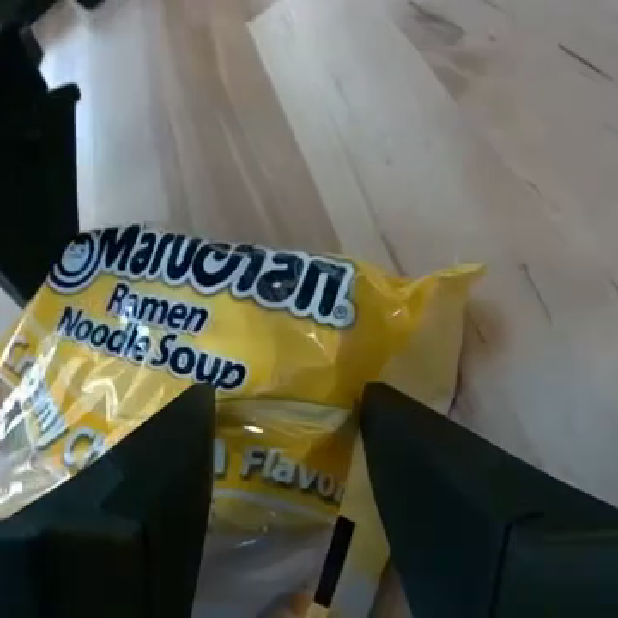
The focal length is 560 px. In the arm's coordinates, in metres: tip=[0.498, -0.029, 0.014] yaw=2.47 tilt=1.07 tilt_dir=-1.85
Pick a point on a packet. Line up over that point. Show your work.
Packet: at (210, 327)
Going straight down, the gripper lands at: (297, 410)
Gap right in the image: about -0.014 m
Gap up in the image: about 0.019 m
Image right, in the arm's axes = (cos(yaw), sin(yaw)) = (cos(2.47), sin(2.47)) = (-0.783, 0.622)
Image up, in the arm's axes = (-sin(yaw), cos(yaw)) = (-0.622, -0.783)
Move = gap right * image right + gap up * image up = -0.014 * (-0.783, 0.622) + 0.019 * (-0.622, -0.783) = (-0.001, -0.024) m
New position = tip + move = (0.498, -0.029) + (-0.001, -0.024) = (0.497, -0.053) m
Distance to move = sqrt((-0.001)^2 + (-0.024)^2) = 0.024 m
Lined up before the move (within 0.02 m)? 0.024 >= 0.02, so no
